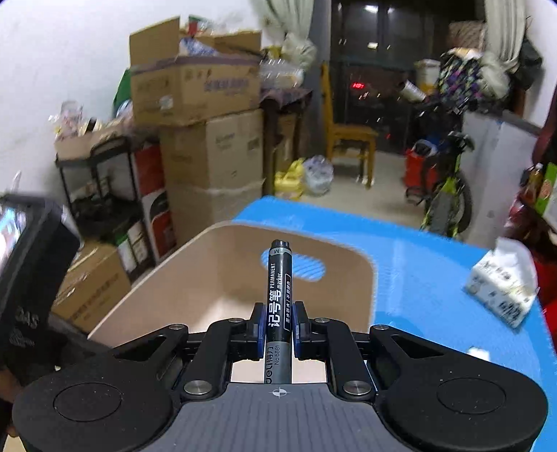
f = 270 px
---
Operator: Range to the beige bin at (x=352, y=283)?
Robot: roughly 28.8 centimeters
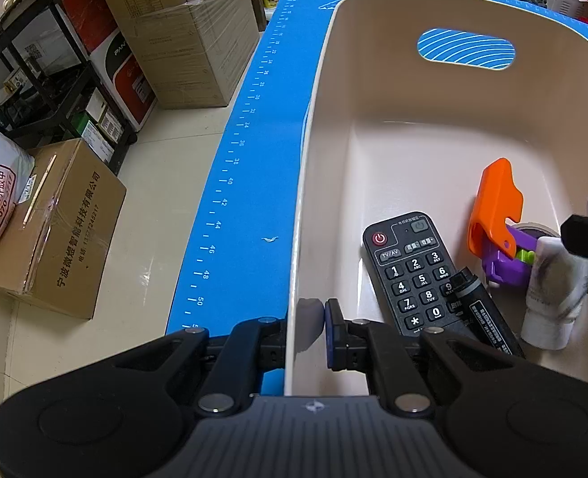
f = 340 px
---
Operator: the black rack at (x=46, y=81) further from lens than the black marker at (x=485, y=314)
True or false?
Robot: true
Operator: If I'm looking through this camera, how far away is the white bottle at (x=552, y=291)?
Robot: roughly 13.5 centimeters
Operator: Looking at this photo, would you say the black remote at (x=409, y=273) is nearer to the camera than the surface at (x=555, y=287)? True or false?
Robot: false
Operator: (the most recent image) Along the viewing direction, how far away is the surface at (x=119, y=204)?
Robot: roughly 82.9 centimeters
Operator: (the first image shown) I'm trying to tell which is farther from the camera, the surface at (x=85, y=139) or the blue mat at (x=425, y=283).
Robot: the surface at (x=85, y=139)
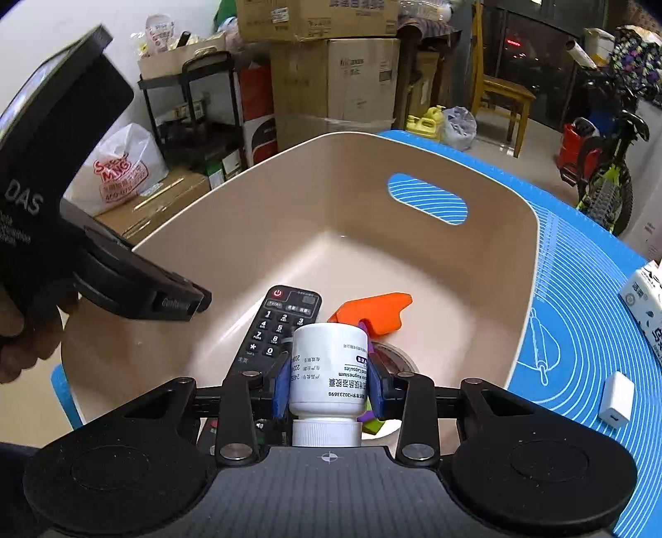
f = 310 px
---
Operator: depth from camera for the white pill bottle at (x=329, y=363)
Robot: roughly 12.0 centimeters
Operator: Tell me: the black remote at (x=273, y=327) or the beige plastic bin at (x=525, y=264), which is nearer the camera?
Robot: the beige plastic bin
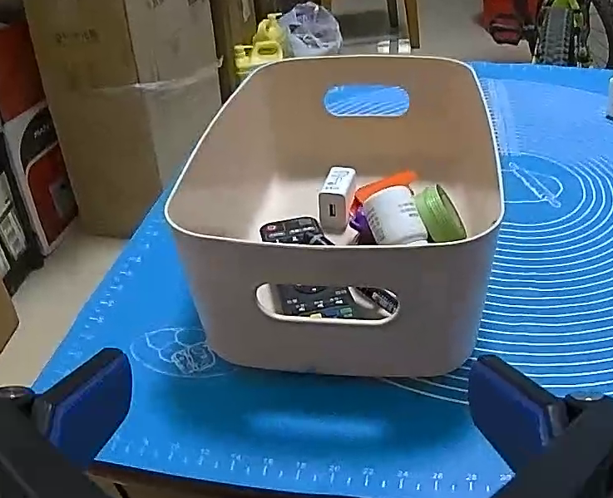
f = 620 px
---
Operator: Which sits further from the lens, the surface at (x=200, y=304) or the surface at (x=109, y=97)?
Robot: the surface at (x=109, y=97)
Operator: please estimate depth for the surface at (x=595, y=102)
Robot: roughly 70.9 centimeters
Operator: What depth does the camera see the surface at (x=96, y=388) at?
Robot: roughly 11.8 centimeters
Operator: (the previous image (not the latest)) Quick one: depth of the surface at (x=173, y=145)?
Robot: roughly 87.8 centimeters
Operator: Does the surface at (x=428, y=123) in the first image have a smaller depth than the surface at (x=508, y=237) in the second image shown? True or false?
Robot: false
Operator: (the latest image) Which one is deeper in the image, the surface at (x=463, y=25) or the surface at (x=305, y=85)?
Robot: the surface at (x=463, y=25)
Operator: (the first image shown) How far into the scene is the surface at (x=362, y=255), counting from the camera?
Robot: roughly 27.5 centimeters
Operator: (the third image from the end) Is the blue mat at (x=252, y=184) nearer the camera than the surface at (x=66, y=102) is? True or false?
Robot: true
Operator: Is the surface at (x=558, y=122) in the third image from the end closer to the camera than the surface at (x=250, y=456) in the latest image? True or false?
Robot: true
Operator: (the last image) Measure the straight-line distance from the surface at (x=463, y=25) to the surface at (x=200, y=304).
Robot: roughly 242.3 centimeters
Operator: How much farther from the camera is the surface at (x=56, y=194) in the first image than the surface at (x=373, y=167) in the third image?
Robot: 58.1 centimeters
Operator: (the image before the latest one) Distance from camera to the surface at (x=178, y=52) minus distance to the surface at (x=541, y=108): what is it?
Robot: roughly -143.6 centimeters
